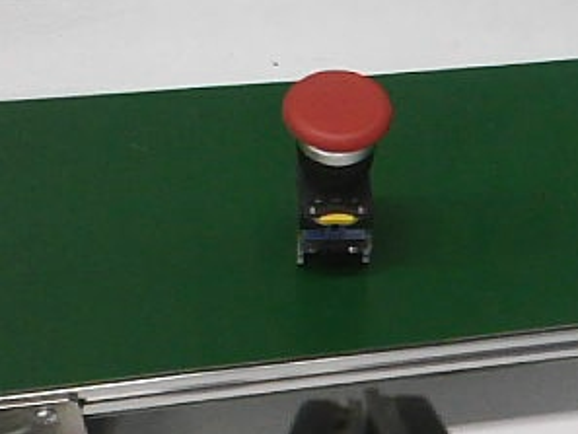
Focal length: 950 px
Camera distance of the point at column 197, row 302?
About 37 centimetres.
Camera distance of the point at column 92, row 16?
About 58 centimetres.
Camera distance of the point at column 434, row 36?
About 57 centimetres.
